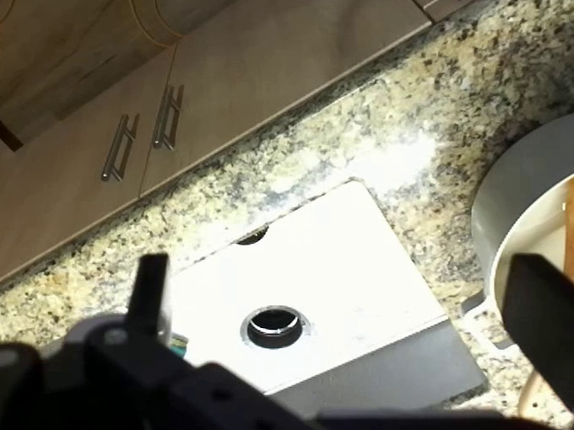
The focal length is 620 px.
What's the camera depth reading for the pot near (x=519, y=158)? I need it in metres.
0.612 m.

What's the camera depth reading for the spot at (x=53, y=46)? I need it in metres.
1.482 m.

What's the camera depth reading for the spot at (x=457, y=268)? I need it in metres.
0.718 m.

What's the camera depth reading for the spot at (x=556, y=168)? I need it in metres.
0.560 m.

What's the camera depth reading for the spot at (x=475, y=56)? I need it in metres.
0.588 m.

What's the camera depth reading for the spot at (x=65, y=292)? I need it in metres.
0.710 m.

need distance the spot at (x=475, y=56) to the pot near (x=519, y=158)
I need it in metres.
0.106 m.

